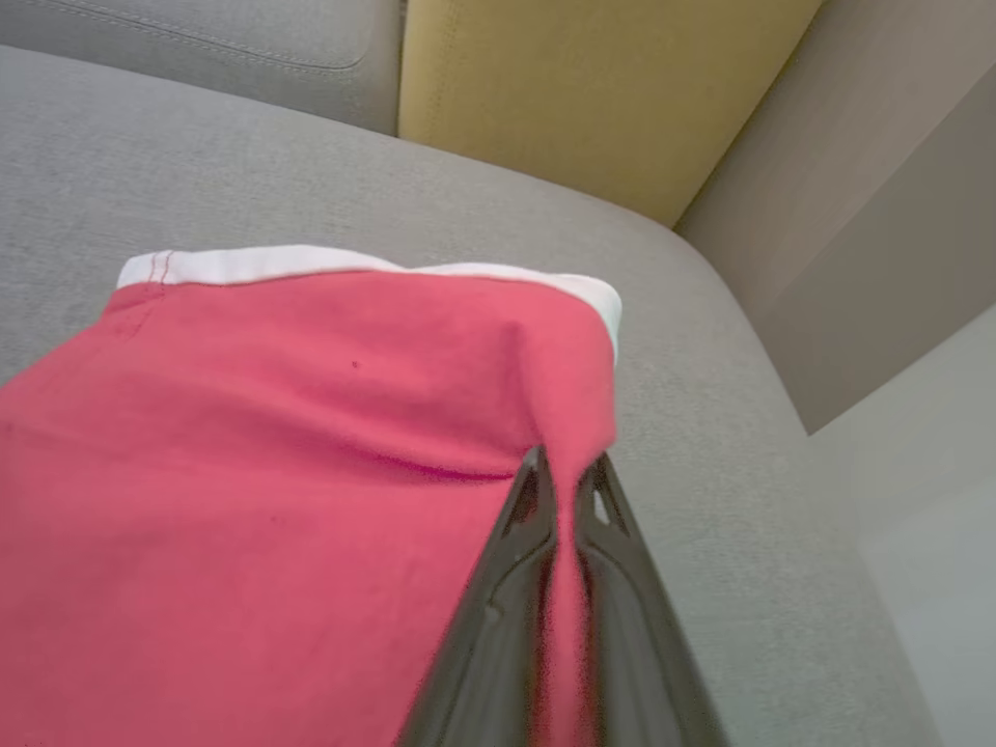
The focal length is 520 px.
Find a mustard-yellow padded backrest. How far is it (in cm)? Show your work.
Pixel: (585, 91)
Edge pixels: (399, 112), (750, 112)
Apparent size = 750 − 399 = 351 px
Actual size ≈ 30.1 cm
Distance from the camera = focal length × actual size ÷ apparent size = 520 × 30.1 ÷ 351 = 44.6 cm
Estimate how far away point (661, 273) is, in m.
0.419
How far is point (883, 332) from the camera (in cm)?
48.7
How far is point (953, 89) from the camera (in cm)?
31.0
